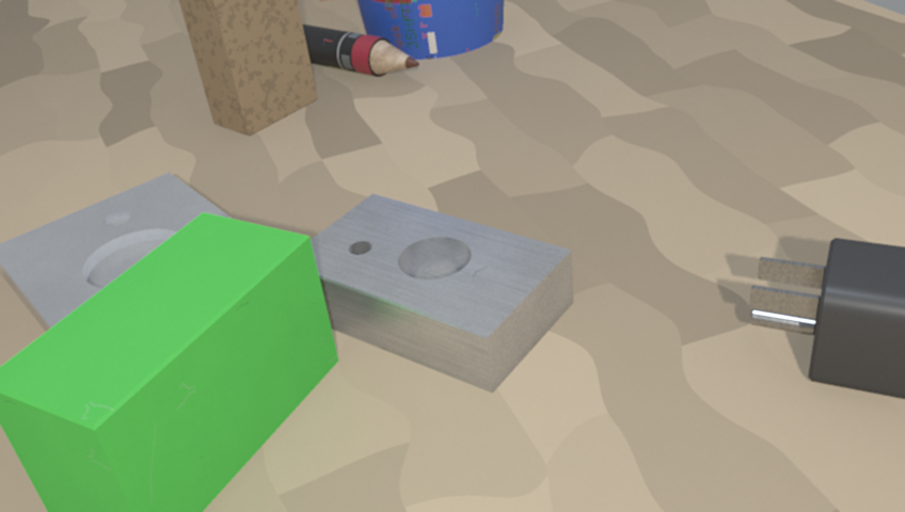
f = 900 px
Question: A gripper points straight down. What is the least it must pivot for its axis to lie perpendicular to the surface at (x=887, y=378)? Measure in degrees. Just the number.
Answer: 90

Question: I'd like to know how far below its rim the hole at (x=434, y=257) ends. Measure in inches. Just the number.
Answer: 0.4

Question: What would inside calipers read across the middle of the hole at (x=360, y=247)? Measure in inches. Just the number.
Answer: 0.3

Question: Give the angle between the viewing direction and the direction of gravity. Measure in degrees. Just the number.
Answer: 56

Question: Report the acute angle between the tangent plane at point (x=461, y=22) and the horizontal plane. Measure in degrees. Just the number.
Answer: 84

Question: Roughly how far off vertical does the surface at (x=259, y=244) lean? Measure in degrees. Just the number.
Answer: 90

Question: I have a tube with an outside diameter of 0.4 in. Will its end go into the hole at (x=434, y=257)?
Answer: Yes.

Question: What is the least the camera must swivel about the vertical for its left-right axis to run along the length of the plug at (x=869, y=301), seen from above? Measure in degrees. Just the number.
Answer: 24

